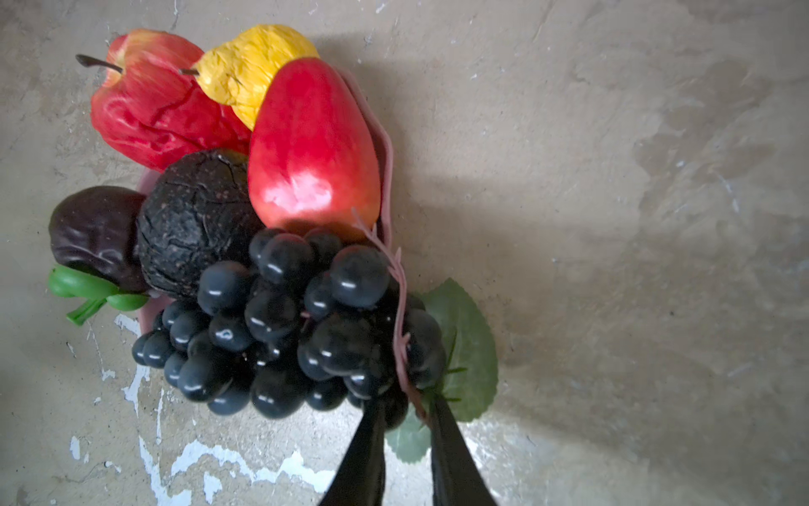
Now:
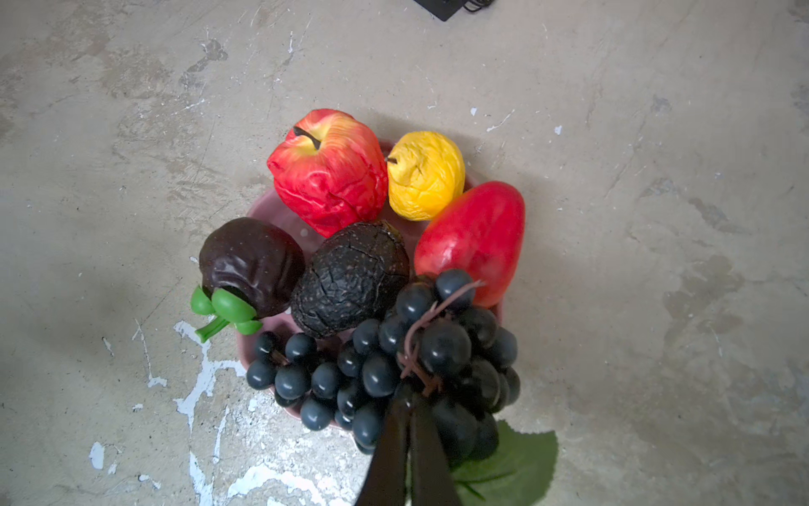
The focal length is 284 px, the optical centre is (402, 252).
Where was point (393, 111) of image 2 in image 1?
hidden
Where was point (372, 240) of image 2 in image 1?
[194, 168]
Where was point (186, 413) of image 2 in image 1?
[132, 400]
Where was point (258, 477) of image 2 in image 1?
[193, 453]
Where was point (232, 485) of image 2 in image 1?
[174, 464]
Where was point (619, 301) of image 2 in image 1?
[566, 173]
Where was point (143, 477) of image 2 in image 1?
[108, 463]
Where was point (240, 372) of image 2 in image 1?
hidden
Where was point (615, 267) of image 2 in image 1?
[557, 129]
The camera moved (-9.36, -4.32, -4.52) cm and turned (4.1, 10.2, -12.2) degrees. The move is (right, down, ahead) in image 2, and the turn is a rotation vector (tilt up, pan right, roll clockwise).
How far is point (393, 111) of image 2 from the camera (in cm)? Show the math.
Same point in image 1: hidden, so can't triangulate
Estimated depth ≈ 25.6 cm
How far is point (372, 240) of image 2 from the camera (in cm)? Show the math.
Same point in image 1: (194, 168)
Lens distortion: small
Without the rotation = (194, 168) rotated by (-4.1, -10.2, 12.2) degrees = (137, 125)
Disparity in x = 137 − 372 = -235 px
Pixels from centre = 137 − 402 = -265 px
Depth = (focal length × move right − pixels from centre × move ahead) ÷ disparity = (284 × (-9.36) − (-265) × (-4.52)) ÷ (-235) = (-2658.24 − 1197.8) ÷ (-235) = -3856.04 ÷ (-235) = 16.4 cm
